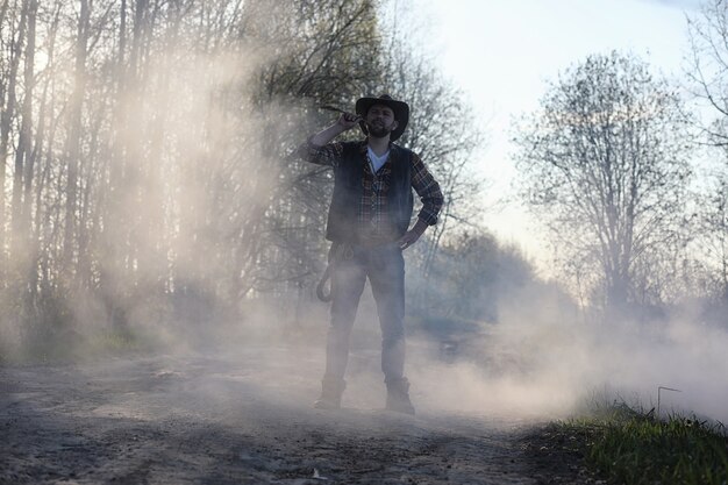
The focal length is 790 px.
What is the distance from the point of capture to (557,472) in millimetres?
3475

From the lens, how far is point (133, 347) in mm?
11867

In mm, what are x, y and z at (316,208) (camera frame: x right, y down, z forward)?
(-1216, -871, 20375)

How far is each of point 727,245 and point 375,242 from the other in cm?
2704

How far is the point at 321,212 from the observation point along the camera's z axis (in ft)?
67.0

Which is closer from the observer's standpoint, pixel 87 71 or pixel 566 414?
pixel 566 414

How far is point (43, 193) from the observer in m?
19.6

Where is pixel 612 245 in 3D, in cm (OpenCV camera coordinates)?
(974, 14, 3094)

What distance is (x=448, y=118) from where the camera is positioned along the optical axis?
32.3 meters

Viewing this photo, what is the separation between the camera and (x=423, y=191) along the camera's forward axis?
246 inches

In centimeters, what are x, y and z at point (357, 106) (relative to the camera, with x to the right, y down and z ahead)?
(-5, -105, 609)

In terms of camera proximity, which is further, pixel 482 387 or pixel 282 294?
pixel 282 294

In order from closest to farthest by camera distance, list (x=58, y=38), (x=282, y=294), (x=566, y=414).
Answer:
(x=566, y=414) < (x=58, y=38) < (x=282, y=294)

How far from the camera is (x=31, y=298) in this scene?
12867 millimetres

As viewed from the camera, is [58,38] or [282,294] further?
[282,294]

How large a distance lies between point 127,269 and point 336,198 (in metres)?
11.1

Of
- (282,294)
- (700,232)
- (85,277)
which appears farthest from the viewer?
(282,294)

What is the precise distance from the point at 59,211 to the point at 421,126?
16.8m

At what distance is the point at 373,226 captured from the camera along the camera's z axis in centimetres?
596

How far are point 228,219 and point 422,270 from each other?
3257cm

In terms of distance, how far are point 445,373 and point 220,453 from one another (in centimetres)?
838

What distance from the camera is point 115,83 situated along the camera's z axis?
18.4m

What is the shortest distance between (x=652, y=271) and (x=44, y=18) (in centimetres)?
3150
